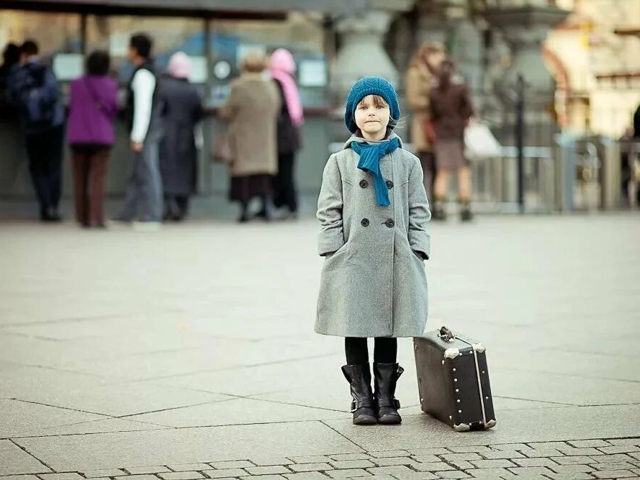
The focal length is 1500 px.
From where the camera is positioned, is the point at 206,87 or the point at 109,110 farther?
the point at 206,87

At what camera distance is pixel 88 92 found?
17.2m

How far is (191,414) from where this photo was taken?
574 centimetres

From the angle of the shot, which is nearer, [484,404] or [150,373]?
[484,404]

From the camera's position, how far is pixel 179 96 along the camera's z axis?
18136mm

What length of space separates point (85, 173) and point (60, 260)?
486 cm

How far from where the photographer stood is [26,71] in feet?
58.1

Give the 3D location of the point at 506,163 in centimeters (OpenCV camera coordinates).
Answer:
(289, -118, 2332)

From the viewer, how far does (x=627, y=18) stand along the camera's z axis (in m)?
48.8

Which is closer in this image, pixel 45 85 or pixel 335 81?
pixel 45 85

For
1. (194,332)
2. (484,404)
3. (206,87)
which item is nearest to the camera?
(484,404)

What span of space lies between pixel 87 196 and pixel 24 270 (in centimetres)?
568

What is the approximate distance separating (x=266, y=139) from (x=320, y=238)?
12.4 meters

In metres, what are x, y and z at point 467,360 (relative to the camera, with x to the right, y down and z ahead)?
(0.54, 0.45, 5.54)

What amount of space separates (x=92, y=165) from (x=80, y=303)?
795 cm

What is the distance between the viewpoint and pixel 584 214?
2173 cm

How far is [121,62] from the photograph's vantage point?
20.1 m

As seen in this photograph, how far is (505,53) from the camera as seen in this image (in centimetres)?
3348

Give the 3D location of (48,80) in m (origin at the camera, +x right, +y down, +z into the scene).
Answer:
(-3.20, -1.88, 17.69)

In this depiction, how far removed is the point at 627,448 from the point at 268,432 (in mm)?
1267

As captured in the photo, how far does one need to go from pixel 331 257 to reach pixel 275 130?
12739 millimetres

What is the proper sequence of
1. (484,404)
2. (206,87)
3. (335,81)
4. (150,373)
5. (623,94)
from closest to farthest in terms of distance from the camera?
1. (484,404)
2. (150,373)
3. (206,87)
4. (335,81)
5. (623,94)

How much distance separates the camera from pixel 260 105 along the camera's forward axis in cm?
1798
